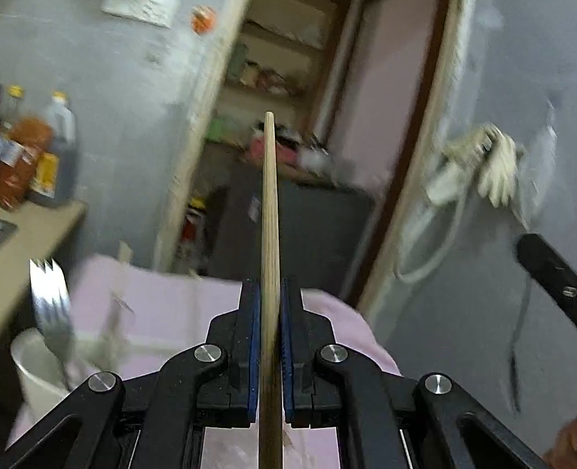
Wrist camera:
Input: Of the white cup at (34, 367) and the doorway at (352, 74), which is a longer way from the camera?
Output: The doorway
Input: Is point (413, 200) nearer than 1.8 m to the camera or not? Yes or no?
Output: Yes
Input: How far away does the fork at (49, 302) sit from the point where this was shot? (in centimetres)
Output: 19 cm
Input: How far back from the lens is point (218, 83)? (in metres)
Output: 0.74 m
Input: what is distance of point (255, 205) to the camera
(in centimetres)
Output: 134 cm
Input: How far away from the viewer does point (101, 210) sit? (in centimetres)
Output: 74 cm
